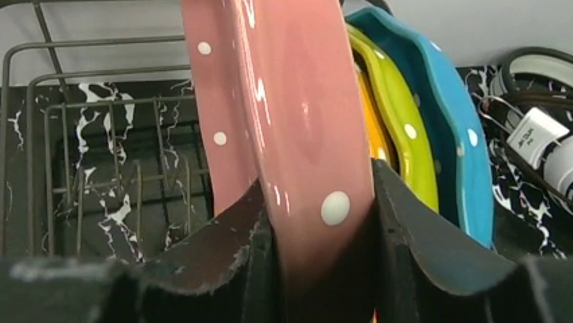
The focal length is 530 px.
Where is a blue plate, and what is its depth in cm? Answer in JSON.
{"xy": [455, 131], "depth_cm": 22.7}
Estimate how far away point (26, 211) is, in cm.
33.8
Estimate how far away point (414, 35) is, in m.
0.253
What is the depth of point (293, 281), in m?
0.104
